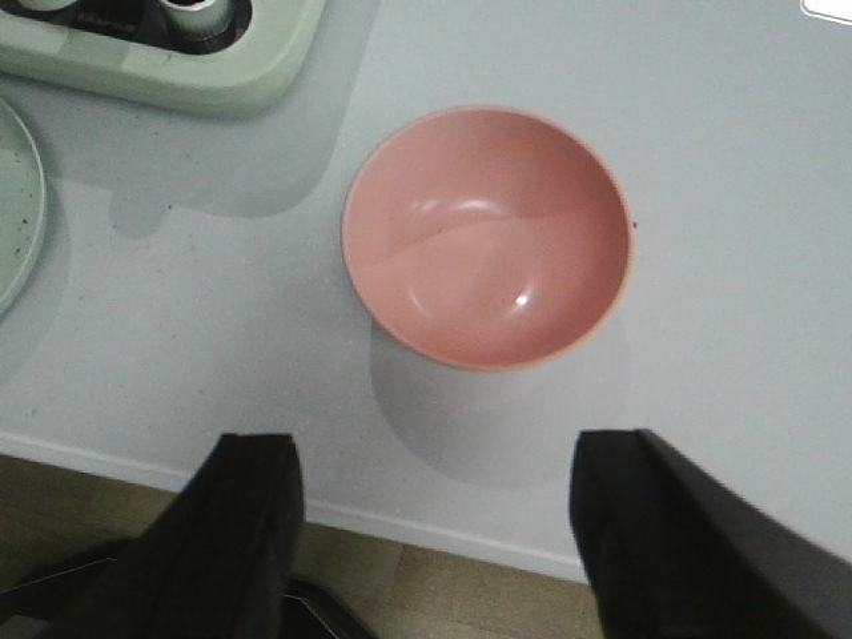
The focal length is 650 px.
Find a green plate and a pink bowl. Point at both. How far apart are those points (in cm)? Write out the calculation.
Green plate: at (21, 176), depth ≈ 35.8 cm
Pink bowl: at (489, 236), depth ≈ 35.9 cm
Offset across the image ≈ 25.5 cm
Depth offset = 35.9 - 35.8 = 0.1 cm
Distance = sqrt(offset across the image^2 + depth offset^2) = sqrt(25.5^2 + 0.1^2) = 25.5 cm
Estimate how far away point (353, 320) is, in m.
0.35
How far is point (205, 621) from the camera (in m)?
0.07
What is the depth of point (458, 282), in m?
0.35
